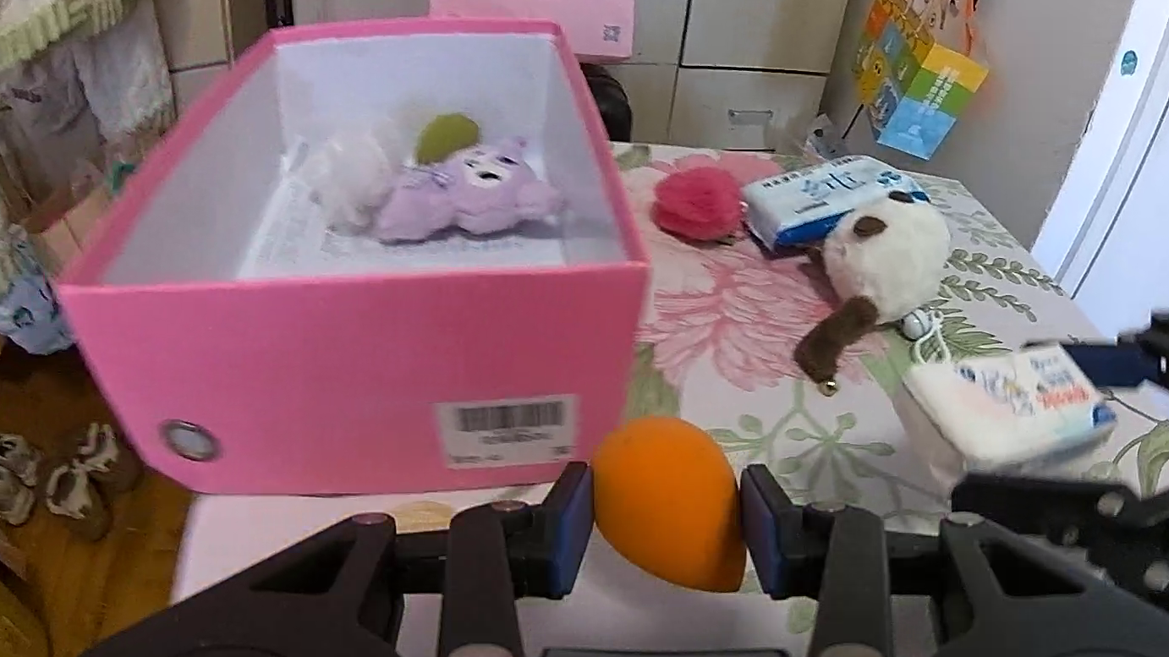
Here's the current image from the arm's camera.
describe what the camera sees A gripper holds a round orange object over a floral-patterned table, next to a pink box with soft toys inside, with tissue packs, a red puffy item and a white-and-brown plush to the right.
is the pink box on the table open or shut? It's open at the top, with no lid on.
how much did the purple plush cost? Can't tell its price from the photo.
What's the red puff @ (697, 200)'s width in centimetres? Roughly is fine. 5 cm.
